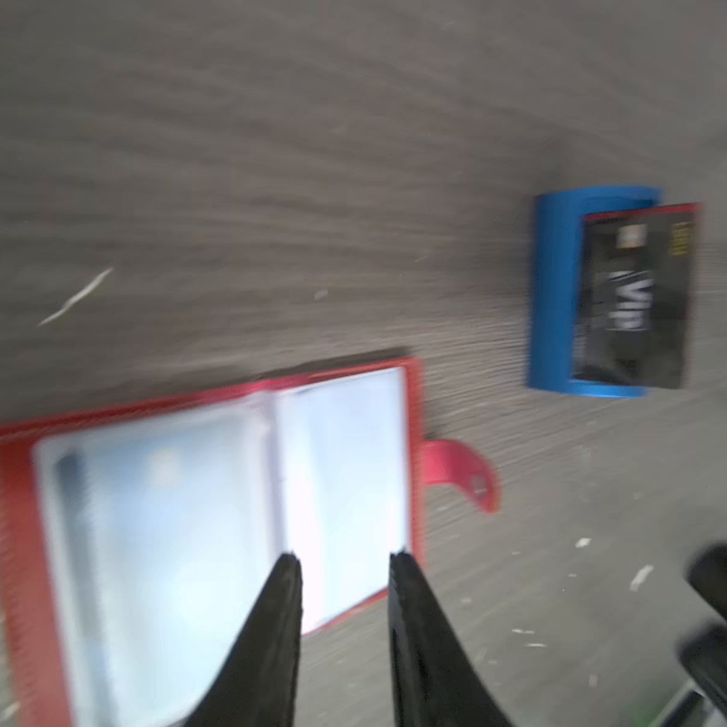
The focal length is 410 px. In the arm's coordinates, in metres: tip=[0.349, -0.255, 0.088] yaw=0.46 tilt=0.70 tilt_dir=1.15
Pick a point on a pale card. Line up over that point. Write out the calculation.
Pale card: pixel (149, 523)
Where the gripper would land: (241, 498)
Gap right in the picture ~ -0.030 m
Gap up in the picture ~ -0.002 m
Picture right, in the arm's axes = (cos(yaw), sin(yaw)) = (cos(0.46), sin(0.46)) = (0.896, 0.444)
Picture up, in the arm's axes = (-sin(yaw), cos(yaw)) = (-0.444, 0.896)
Move = gap right * picture right + gap up * picture up = -0.030 * (0.896, 0.444) + (-0.002) * (-0.444, 0.896) = (-0.026, -0.015) m
Target = tip + move = (0.349, -0.255) + (-0.026, -0.015) = (0.323, -0.270) m
Distance to move = sqrt((-0.026)**2 + (-0.015)**2) = 0.030 m
Lined up before moving (within 0.02 m)? 0.030 >= 0.02, so no
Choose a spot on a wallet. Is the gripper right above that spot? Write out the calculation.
Wallet: pixel (10, 503)
Where the gripper would land: (241, 498)
Gap right in the picture ~ -0.065 m
Gap up in the picture ~ 0.011 m
Picture right, in the arm's axes = (cos(yaw), sin(yaw)) = (cos(0.46), sin(0.46)) = (0.896, 0.444)
Picture up, in the arm's axes = (-sin(yaw), cos(yaw)) = (-0.444, 0.896)
Move = gap right * picture right + gap up * picture up = -0.065 * (0.896, 0.444) + 0.011 * (-0.444, 0.896) = (-0.063, -0.019) m
Target = tip + move = (0.349, -0.255) + (-0.063, -0.019) = (0.286, -0.274) m
Distance to move = sqrt((-0.063)**2 + (-0.019)**2) = 0.066 m
Lined up (within 0.02 m)? 0.066 >= 0.02, so no
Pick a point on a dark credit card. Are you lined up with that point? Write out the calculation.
Dark credit card: pixel (634, 295)
Where the gripper would land: (241, 498)
Gap right in the picture ~ 0.193 m
Gap up in the picture ~ 0.072 m
Picture right, in the arm's axes = (cos(yaw), sin(yaw)) = (cos(0.46), sin(0.46)) = (0.896, 0.444)
Picture up, in the arm's axes = (-sin(yaw), cos(yaw)) = (-0.444, 0.896)
Move = gap right * picture right + gap up * picture up = 0.193 * (0.896, 0.444) + 0.072 * (-0.444, 0.896) = (0.141, 0.150) m
Target = tip + move = (0.349, -0.255) + (0.141, 0.150) = (0.490, -0.105) m
Distance to move = sqrt(0.141**2 + 0.150**2) = 0.206 m
Lined up (within 0.02 m)? 0.206 >= 0.02, so no
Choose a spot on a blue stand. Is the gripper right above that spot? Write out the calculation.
Blue stand: pixel (558, 289)
Where the gripper would land: (241, 498)
Gap right in the picture ~ 0.171 m
Gap up in the picture ~ 0.076 m
Picture right, in the arm's axes = (cos(yaw), sin(yaw)) = (cos(0.46), sin(0.46)) = (0.896, 0.444)
Picture up, in the arm's axes = (-sin(yaw), cos(yaw)) = (-0.444, 0.896)
Move = gap right * picture right + gap up * picture up = 0.171 * (0.896, 0.444) + 0.076 * (-0.444, 0.896) = (0.119, 0.144) m
Target = tip + move = (0.349, -0.255) + (0.119, 0.144) = (0.468, -0.111) m
Distance to move = sqrt(0.119**2 + 0.144**2) = 0.187 m
Lined up (within 0.02 m)? 0.187 >= 0.02, so no
